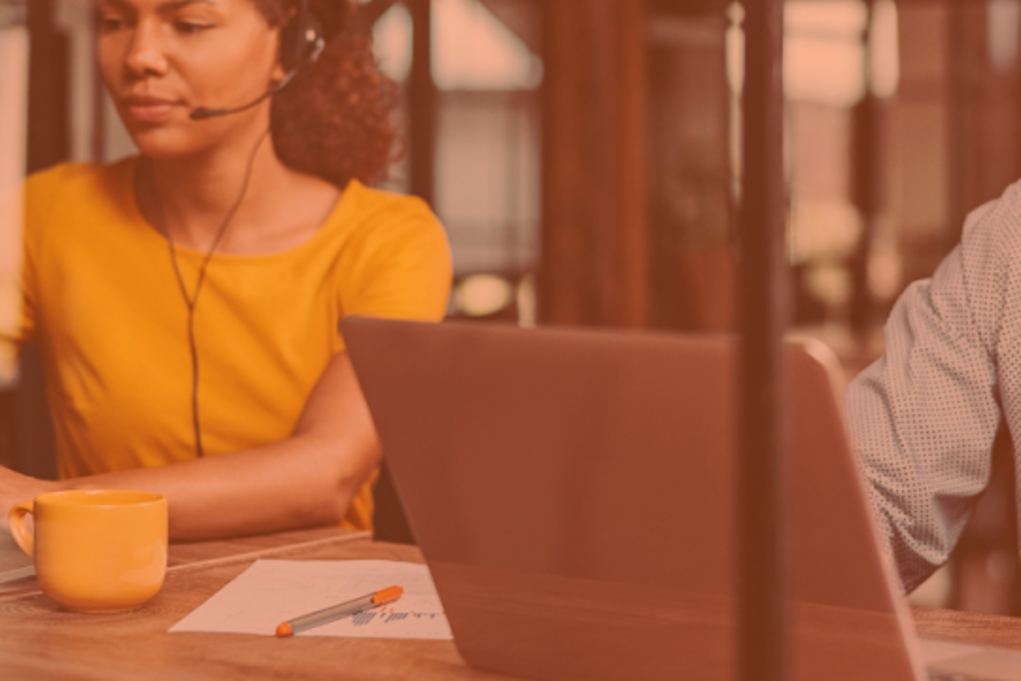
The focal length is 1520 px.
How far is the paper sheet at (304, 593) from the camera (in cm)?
123.3
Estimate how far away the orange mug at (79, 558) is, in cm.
120.1
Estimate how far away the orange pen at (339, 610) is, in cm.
116.0
